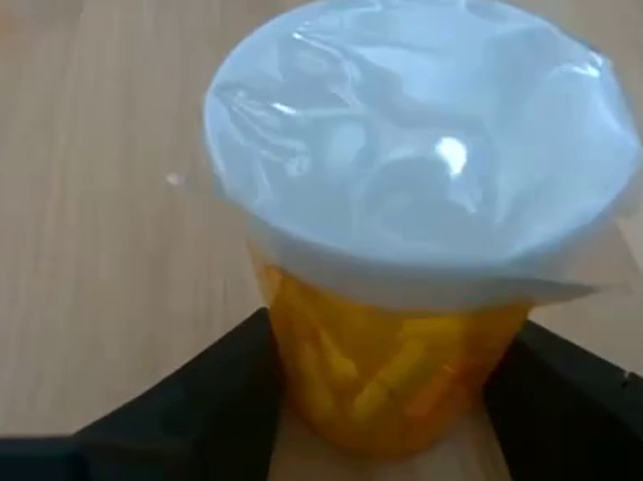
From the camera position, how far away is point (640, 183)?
0.436ft

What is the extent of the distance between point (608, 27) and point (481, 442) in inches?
5.51

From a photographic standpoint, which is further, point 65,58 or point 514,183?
point 65,58

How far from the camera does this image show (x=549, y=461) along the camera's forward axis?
7.7 cm

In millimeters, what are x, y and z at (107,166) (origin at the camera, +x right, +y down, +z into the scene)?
(-54, -19, 137)

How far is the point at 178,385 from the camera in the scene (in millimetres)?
71

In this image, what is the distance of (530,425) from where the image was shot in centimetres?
8.2

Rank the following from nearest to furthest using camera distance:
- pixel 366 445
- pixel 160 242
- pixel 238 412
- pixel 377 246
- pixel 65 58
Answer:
1. pixel 377 246
2. pixel 238 412
3. pixel 366 445
4. pixel 160 242
5. pixel 65 58

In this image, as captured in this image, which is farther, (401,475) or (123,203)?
(123,203)

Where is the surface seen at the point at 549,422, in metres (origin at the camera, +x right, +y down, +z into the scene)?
(0.032, 0.026, 0.076)

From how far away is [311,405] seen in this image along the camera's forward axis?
92 mm

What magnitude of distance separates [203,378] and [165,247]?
2.22 inches

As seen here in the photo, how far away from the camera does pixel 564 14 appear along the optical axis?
172mm

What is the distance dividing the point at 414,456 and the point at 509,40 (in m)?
0.073

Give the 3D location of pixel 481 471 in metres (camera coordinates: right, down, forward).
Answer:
(0.029, 0.042, 0.097)

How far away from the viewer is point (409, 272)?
0.047 metres

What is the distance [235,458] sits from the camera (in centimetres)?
7.2

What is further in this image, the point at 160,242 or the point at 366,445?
the point at 160,242

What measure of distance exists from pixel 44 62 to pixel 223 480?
0.143 m

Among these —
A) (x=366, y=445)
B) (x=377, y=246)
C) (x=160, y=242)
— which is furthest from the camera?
(x=160, y=242)

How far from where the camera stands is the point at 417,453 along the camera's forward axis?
98mm

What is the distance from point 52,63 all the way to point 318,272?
0.479ft

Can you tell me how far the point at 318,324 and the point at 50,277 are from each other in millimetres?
84
